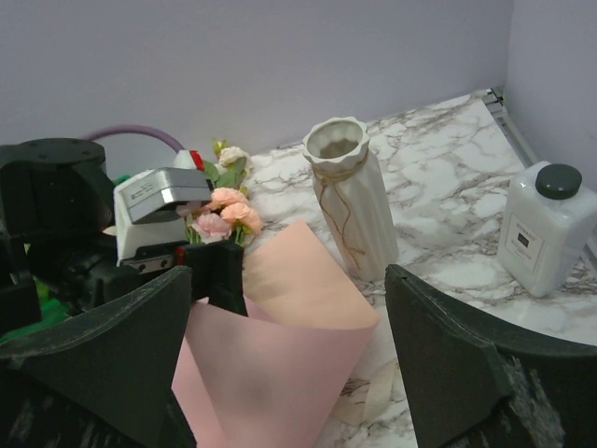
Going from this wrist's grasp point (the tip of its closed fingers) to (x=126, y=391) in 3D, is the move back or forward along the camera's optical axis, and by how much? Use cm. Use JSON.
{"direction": "back", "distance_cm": 5.5}

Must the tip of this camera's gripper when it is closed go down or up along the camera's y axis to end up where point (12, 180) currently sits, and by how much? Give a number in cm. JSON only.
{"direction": "up", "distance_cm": 4.9}

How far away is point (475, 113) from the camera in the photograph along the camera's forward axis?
67.8 centimetres

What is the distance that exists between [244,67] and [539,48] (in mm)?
474

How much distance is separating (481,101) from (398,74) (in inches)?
6.64

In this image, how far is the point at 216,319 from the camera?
0.993 feet

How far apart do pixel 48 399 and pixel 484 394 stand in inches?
3.17

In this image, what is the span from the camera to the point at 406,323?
118mm

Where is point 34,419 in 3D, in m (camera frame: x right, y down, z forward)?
(-0.047, 0.034, 0.063)

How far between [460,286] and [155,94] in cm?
61.8

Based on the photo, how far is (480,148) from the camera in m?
0.62

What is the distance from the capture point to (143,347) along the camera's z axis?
0.10 m

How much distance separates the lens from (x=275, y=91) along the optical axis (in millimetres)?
695

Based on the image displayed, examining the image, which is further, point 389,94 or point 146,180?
point 389,94

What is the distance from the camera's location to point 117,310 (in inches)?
3.85

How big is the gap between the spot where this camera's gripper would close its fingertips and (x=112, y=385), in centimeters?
7.6

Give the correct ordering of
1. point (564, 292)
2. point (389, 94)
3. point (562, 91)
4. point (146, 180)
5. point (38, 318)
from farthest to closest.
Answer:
point (389, 94)
point (562, 91)
point (564, 292)
point (38, 318)
point (146, 180)

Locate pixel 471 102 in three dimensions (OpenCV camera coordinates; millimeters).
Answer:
(328, -238, 698)

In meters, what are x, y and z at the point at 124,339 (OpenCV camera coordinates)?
(-0.045, 0.029, 0.093)

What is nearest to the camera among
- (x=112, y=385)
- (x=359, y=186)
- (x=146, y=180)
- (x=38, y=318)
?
(x=112, y=385)

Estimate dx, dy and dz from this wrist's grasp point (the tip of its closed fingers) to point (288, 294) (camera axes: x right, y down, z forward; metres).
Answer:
(-0.013, 0.086, 0.417)

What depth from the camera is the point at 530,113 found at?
62.2cm

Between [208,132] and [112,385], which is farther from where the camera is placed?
[208,132]

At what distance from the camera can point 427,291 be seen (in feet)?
0.36

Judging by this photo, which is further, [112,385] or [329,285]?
[329,285]

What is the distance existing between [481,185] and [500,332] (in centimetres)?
56.3

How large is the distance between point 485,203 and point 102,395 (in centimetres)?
58.0
